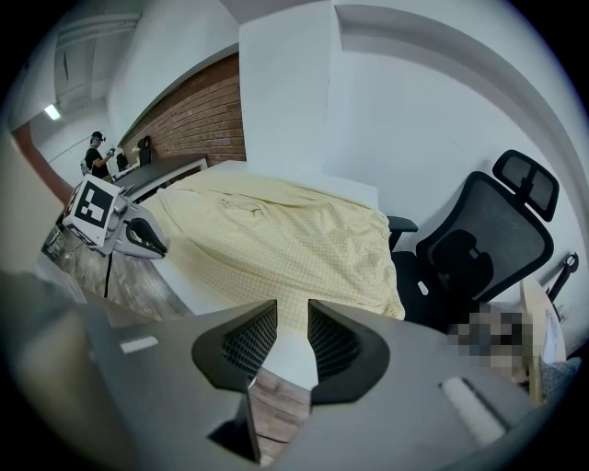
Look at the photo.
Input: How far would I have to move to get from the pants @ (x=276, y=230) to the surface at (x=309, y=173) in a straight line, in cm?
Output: 39 cm.
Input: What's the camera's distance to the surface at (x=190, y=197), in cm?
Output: 39 cm.
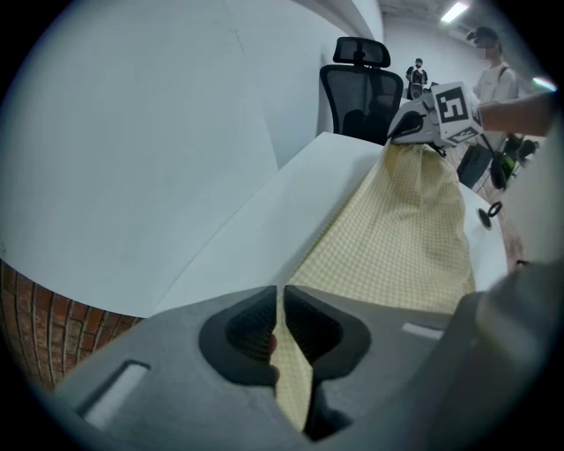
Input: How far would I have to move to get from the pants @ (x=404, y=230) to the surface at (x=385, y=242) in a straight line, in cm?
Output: 4 cm.
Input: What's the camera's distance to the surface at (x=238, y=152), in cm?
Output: 19 cm.
